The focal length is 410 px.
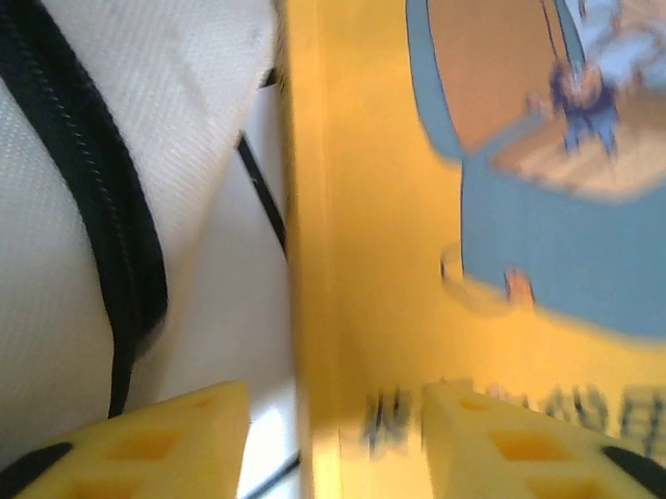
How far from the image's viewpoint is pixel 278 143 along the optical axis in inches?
4.43

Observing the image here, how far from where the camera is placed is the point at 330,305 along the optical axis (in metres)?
0.110

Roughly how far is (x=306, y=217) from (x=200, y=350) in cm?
4.3

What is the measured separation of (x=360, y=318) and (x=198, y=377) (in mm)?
45

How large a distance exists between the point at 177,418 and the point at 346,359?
4.9cm

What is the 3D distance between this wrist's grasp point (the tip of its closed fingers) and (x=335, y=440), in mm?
23

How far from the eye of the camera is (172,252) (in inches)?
3.75

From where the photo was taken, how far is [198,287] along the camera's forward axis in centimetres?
10.3

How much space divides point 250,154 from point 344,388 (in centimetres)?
6.7

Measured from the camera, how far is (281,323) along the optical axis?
0.374 ft

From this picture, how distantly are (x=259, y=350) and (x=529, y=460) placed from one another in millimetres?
68

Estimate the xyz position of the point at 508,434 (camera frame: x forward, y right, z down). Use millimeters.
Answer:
(70, 30, 31)

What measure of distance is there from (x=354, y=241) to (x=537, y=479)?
0.069 metres

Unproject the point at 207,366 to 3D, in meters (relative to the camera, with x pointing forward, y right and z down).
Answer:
(0.105, -0.032, 0.029)

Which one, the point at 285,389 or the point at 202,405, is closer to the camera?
the point at 202,405

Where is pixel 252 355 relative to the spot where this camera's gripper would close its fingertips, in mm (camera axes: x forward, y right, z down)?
(17, -23, -6)

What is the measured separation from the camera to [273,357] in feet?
0.371

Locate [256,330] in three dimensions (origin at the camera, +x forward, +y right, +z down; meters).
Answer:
(0.111, -0.020, 0.021)

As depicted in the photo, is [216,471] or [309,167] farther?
[309,167]

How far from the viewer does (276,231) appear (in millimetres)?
113

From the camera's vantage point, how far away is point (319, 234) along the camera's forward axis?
10.9 cm

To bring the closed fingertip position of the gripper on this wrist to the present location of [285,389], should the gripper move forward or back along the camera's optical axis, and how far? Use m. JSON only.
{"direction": "forward", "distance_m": 0.021}

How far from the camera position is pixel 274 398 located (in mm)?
113

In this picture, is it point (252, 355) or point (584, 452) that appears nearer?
point (584, 452)

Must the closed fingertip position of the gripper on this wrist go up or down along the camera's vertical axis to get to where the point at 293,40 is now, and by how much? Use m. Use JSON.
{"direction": "up", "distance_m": 0.088}
